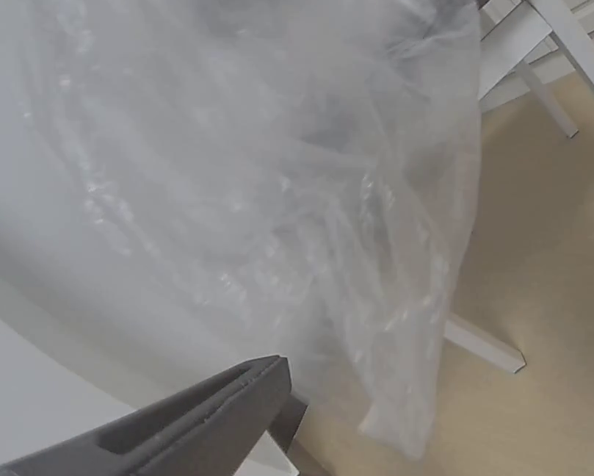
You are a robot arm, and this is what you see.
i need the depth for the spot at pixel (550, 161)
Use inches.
25.6 in, roughly.
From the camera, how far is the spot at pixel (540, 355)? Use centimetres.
Roughly 47.4 cm.
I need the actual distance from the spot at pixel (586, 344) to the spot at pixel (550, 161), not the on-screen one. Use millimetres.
Roughly 421 mm.
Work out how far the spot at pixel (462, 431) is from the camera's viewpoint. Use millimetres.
Its depth is about 544 mm.
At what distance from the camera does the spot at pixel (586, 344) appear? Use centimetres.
The camera is 40.7 cm from the spot at pixel (586, 344).
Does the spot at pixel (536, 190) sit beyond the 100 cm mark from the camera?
no
